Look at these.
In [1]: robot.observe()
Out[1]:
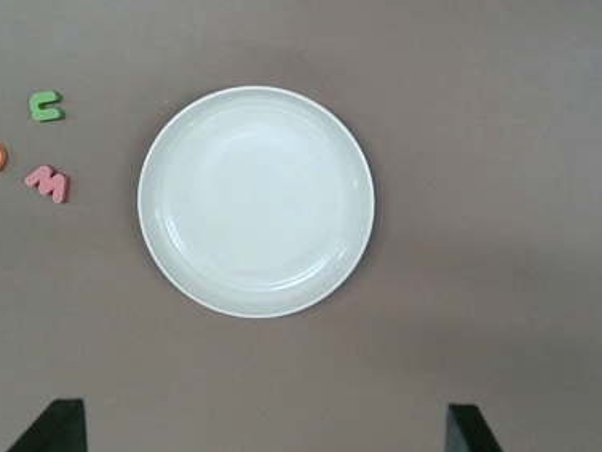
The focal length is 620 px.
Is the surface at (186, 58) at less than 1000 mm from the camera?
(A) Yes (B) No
A
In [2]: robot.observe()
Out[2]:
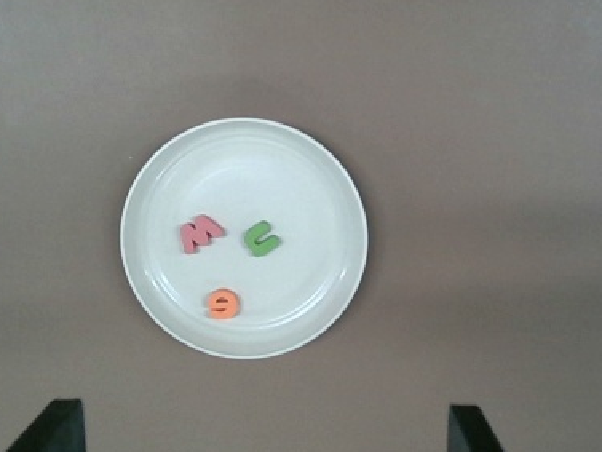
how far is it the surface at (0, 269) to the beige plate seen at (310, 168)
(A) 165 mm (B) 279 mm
B
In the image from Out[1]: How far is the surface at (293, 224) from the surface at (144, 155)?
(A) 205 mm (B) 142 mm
B
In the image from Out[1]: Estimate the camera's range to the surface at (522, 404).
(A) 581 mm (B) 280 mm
A
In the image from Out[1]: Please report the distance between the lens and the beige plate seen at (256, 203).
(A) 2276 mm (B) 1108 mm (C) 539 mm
C
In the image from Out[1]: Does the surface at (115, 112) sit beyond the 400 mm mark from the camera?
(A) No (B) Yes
B
